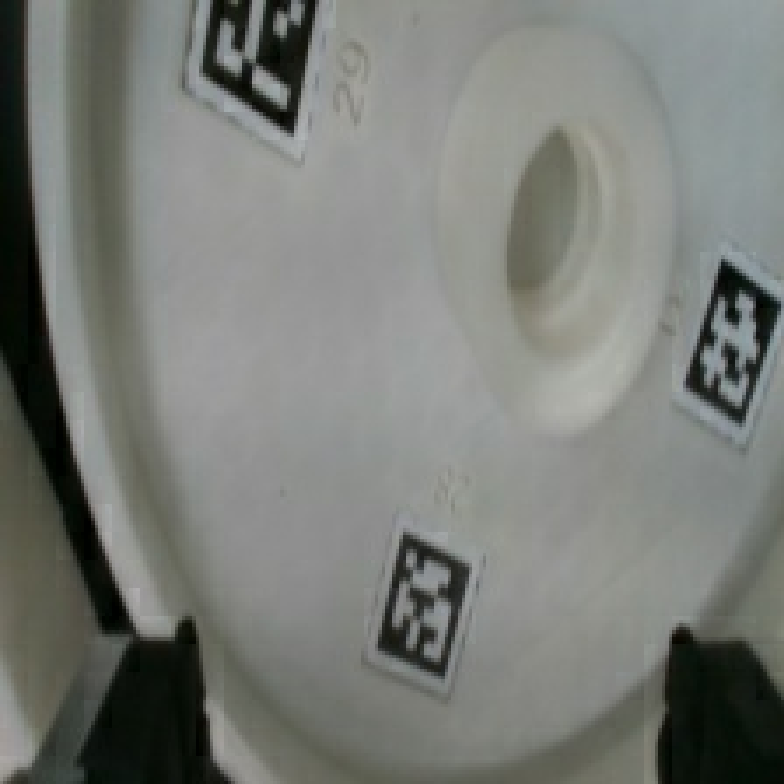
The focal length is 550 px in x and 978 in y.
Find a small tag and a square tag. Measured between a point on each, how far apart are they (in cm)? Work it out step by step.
Small tag: pixel (729, 372), depth ≈ 14.2 cm
Square tag: pixel (257, 64), depth ≈ 11.6 cm
Gap in the image plane ≈ 12.0 cm
Depth gap = 14.2 - 11.6 = 2.6 cm
Distance = √(gap in the image plane² + depth gap²) = √(12.0² + 2.6²) = 12.3 cm
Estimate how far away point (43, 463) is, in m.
0.132
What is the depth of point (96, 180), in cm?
11.4
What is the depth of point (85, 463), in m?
0.112
